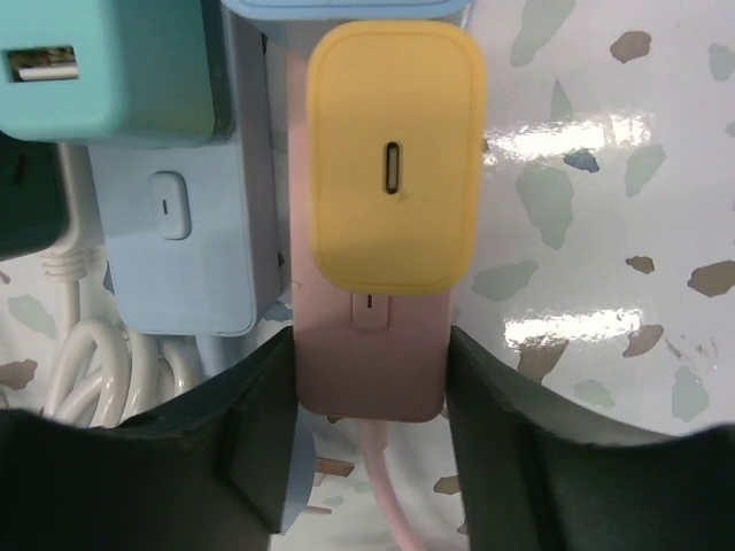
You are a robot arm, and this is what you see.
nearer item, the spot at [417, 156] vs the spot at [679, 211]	The spot at [417, 156].
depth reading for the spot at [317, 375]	0.128 m.
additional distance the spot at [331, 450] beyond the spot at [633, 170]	0.038 m.
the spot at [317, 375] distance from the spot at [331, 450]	0.054 m.
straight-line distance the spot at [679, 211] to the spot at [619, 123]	0.032 m.
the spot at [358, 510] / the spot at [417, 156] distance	0.143 m.
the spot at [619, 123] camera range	0.128 m.
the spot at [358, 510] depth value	0.175 m.
